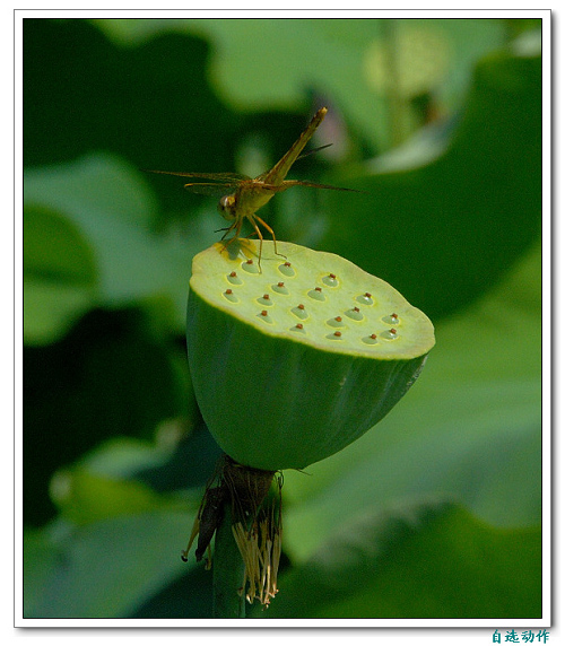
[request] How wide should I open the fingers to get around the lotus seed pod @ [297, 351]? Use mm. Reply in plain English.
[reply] The span of the lotus seed pod @ [297, 351] from edge to edge is 73 mm.
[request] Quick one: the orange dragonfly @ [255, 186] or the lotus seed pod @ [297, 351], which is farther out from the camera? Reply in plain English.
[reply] Comparing how far the lotus seed pod @ [297, 351] and the orange dragonfly @ [255, 186] are from the camera, the farther is the orange dragonfly.
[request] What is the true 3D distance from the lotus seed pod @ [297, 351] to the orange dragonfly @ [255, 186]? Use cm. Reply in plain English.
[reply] As the crow flies, the lotus seed pod @ [297, 351] to the orange dragonfly @ [255, 186] is 8.9 cm.
